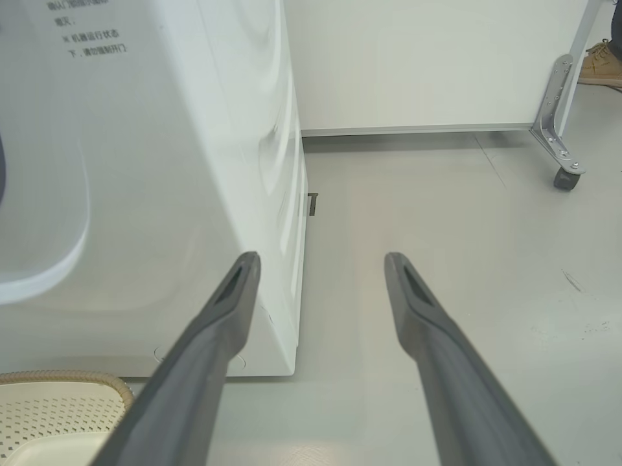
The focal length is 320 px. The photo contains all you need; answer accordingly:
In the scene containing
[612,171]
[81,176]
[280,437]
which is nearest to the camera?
[81,176]

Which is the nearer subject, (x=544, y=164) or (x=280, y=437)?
(x=280, y=437)

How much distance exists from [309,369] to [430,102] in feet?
1.990

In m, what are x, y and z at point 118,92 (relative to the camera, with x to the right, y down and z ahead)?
(-0.092, -0.068, 0.149)

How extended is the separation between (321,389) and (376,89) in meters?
0.594

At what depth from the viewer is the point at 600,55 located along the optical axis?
0.971m

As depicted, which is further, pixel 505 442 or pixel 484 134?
pixel 484 134

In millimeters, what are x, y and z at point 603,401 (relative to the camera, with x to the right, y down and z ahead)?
(362, 209, 377)

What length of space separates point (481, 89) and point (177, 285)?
71.9 cm

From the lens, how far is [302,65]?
2.136 feet

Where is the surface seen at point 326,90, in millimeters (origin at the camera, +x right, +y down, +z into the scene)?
(33, -312, 689)

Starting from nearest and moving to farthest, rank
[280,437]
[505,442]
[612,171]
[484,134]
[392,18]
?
[505,442]
[280,437]
[392,18]
[612,171]
[484,134]

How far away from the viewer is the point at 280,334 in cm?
33.0

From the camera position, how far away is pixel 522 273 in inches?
20.37

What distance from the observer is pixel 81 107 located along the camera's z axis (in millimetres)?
153

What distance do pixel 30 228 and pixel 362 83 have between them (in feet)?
2.071

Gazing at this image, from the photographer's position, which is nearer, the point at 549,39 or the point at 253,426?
the point at 253,426

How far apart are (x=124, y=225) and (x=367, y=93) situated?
2.021 feet

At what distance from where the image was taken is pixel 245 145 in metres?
0.238

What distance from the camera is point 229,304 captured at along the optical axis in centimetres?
8.1

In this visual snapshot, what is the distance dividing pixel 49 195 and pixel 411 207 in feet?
1.911

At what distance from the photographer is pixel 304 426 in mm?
381

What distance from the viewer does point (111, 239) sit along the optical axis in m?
0.221
